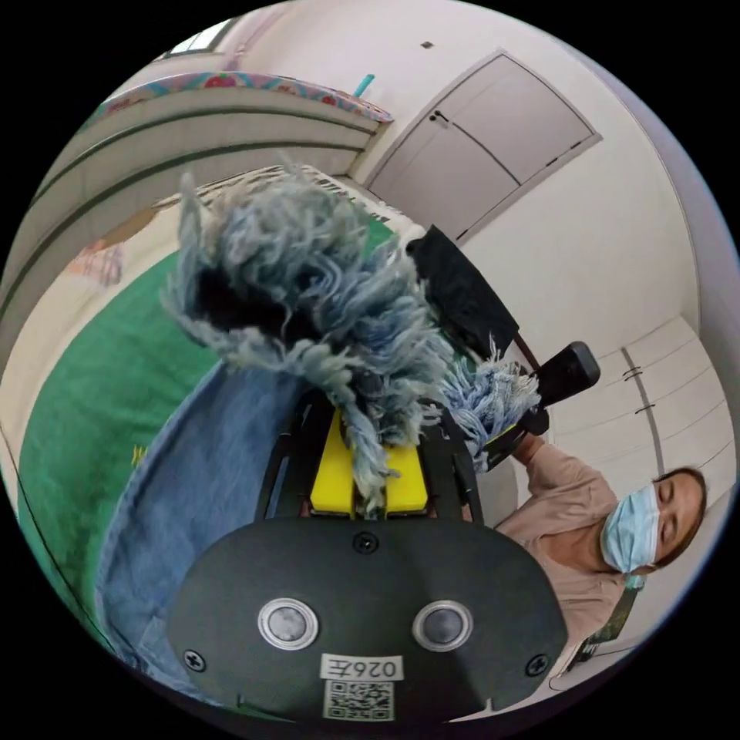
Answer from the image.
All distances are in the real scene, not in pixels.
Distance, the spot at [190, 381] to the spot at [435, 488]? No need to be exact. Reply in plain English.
The distance is about 275 mm.

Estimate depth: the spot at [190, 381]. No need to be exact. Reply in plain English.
Around 203 mm.

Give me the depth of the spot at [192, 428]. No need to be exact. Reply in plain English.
It's about 184 mm away.

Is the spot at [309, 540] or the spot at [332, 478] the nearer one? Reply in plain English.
The spot at [309, 540] is closest.

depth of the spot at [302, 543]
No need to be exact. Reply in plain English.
It's about 44 mm away.

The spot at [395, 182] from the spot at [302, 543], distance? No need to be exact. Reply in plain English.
About 2412 mm, straight-line.

